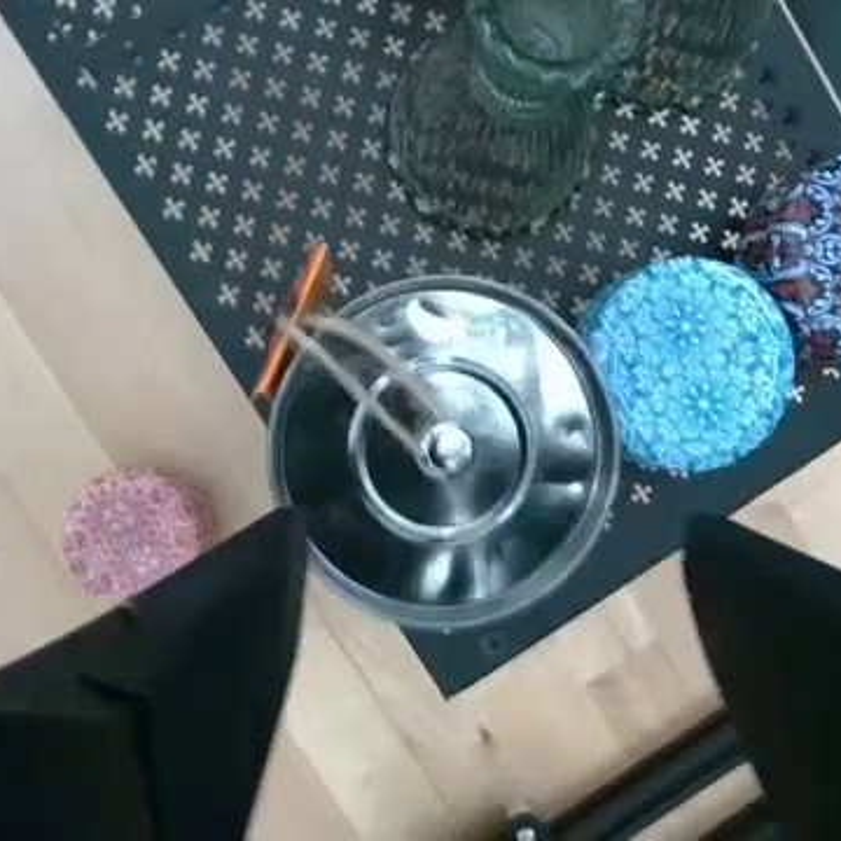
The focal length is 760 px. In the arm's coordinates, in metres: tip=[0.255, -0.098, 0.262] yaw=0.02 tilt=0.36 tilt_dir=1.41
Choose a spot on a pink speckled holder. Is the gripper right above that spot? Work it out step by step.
Pink speckled holder: at (138, 524)
Spot straight below the gripper: (465, 500)
Offset right in the image ≈ -0.128 m
Offset up in the image ≈ -0.032 m
Image right, in the arm's axes = (cos(yaw), sin(yaw)) = (cos(0.02), sin(0.02)) = (1.000, 0.020)
Image up, in the arm's axes = (-sin(yaw), cos(yaw)) = (-0.020, 1.000)
Move = offset right · image right + offset up · image up = -0.128 · (1.000, 0.020) + (-0.032) · (-0.020, 1.000) = (-0.127, -0.035) m
Target = tip + move = (0.255, -0.098) + (-0.127, -0.035) = (0.128, -0.133) m
Distance to move = √((-0.127)² + (-0.035)²) = 0.132 m
Lined up (within 0.02 m)? 0.132 ≥ 0.02, so no
